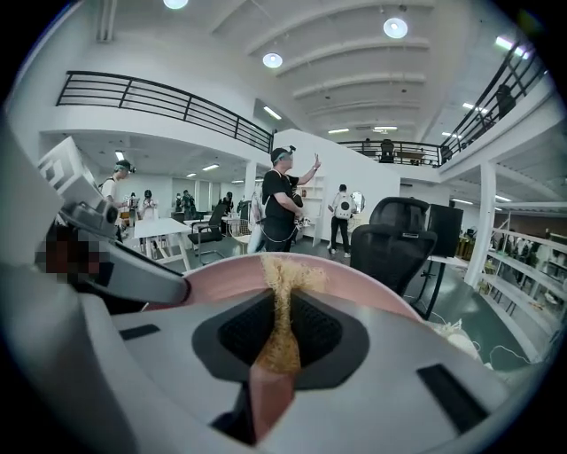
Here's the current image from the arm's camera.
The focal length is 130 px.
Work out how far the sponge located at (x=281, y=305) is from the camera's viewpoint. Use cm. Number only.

10.1

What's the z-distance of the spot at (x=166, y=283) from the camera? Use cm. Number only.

7.9

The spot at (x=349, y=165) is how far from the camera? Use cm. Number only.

299.3

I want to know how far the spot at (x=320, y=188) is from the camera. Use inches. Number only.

134.5

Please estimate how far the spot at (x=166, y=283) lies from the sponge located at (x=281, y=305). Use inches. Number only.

3.7

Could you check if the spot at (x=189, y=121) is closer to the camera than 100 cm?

Nope

